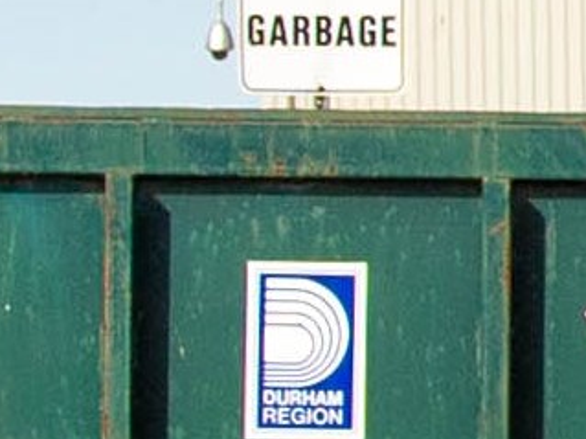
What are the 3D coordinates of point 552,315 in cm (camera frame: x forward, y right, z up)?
(814, 55, -20)

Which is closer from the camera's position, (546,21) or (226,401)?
(226,401)

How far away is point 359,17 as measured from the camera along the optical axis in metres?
12.7

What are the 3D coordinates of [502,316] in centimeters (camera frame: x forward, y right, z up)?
(805, 44, -21)

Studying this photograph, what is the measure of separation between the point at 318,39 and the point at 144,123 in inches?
183

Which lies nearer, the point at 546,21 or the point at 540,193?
the point at 540,193

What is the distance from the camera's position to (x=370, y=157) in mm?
8066

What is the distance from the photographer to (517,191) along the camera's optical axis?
26.6ft

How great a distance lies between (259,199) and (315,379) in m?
0.40

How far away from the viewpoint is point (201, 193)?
8.10 metres

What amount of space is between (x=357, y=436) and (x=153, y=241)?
593 millimetres

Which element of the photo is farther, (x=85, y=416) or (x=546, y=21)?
(x=546, y=21)

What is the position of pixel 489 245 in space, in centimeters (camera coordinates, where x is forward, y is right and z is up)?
(806, 41, -5)

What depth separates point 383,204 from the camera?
809 centimetres

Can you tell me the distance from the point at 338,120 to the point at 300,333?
1.51 feet

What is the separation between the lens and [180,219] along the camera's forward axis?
808 cm

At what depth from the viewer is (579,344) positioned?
813 centimetres

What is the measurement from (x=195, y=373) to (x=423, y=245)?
21.6 inches

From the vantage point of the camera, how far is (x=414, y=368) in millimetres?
8073

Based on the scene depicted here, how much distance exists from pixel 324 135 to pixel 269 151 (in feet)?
0.40

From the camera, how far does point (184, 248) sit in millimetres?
8076
